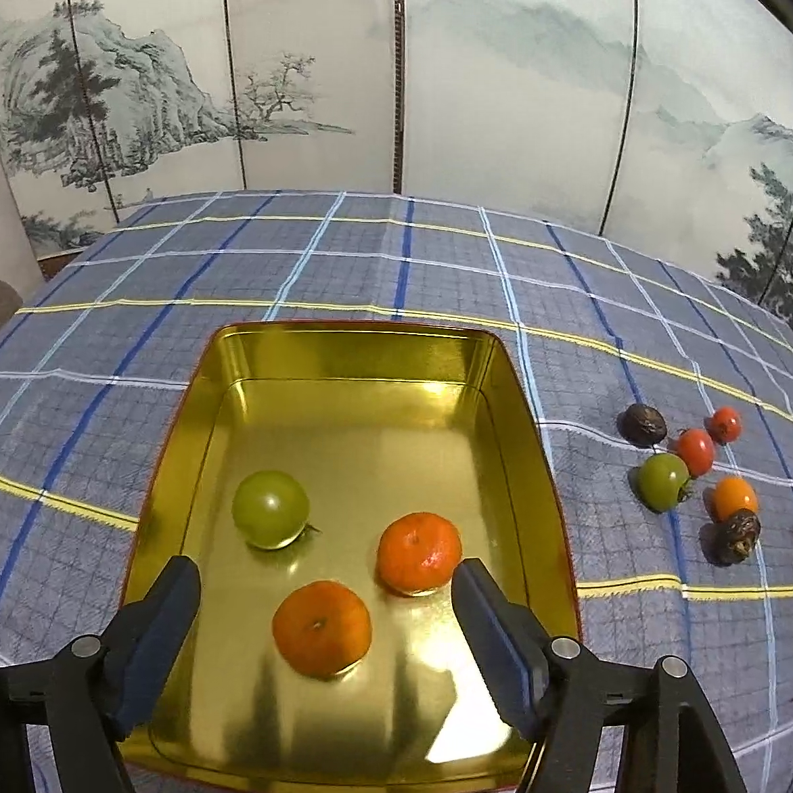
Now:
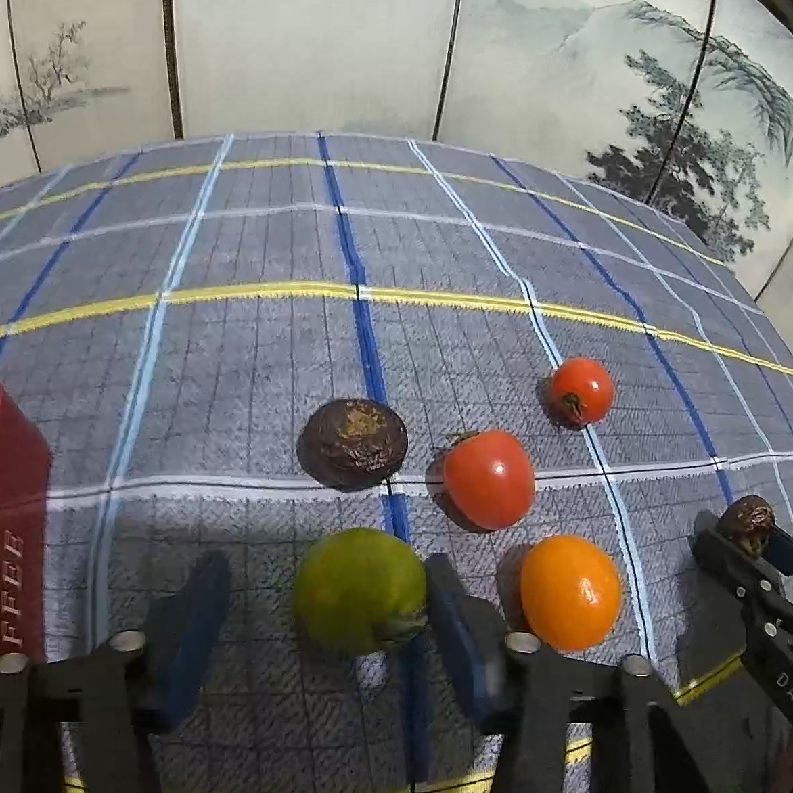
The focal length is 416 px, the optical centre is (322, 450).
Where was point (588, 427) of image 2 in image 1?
[727, 444]
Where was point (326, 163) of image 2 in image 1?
[564, 253]
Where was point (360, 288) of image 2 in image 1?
[620, 350]
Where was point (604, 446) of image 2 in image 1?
[734, 456]
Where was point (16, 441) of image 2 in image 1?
[500, 380]
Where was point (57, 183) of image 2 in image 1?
[344, 206]
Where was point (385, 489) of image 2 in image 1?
[653, 450]
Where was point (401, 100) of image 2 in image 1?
[577, 192]
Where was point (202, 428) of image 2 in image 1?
[578, 404]
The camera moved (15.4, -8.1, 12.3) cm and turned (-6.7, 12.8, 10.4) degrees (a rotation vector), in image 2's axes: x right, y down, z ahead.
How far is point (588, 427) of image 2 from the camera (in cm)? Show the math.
Same point in image 1: (727, 444)
Lens distortion: too large to triangulate
Depth by eye: about 16.9 cm
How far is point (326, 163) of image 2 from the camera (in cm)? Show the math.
Same point in image 1: (564, 253)
Lens distortion: too large to triangulate
Depth by eye: about 31.6 cm
